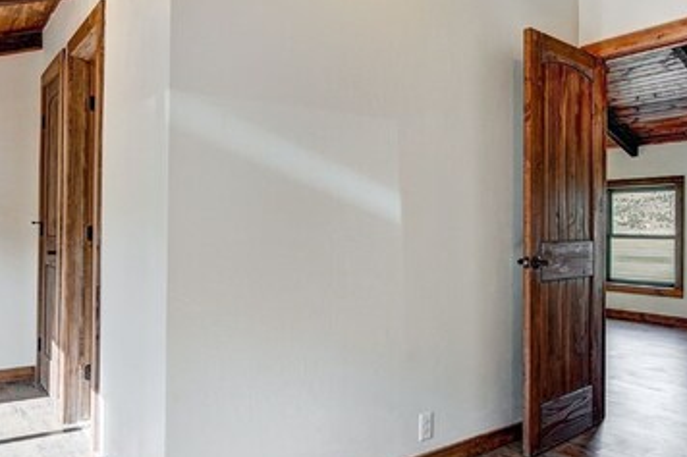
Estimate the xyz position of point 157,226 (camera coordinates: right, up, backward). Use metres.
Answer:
(-0.69, 0.01, -2.29)

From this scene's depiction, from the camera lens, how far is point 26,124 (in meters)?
4.62

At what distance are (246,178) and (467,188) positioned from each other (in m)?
1.29

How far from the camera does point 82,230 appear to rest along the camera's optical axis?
12.0 ft

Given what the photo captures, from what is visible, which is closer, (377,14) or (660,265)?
(377,14)

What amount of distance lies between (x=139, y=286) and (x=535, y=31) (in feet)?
7.49

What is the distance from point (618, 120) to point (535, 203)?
5.06 meters

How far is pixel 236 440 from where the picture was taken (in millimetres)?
2357

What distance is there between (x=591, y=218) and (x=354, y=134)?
5.73 feet

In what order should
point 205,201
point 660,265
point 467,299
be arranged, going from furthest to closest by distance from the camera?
1. point 660,265
2. point 467,299
3. point 205,201

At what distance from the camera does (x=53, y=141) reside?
164 inches

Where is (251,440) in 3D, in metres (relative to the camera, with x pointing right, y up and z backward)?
(-0.35, -0.81, -2.40)

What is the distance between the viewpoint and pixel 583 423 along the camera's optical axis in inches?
143

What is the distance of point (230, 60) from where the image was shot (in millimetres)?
2327

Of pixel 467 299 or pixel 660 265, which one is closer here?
pixel 467 299

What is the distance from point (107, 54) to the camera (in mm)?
2950

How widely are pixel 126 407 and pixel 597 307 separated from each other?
2686mm

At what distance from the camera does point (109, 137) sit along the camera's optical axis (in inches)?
114

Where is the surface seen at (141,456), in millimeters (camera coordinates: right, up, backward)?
(-789, -886, -2435)

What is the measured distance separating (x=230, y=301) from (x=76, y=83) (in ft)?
6.69

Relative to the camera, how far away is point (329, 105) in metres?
2.59

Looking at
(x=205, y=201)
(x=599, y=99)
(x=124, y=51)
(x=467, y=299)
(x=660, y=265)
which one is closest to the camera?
(x=205, y=201)

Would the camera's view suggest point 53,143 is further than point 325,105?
Yes
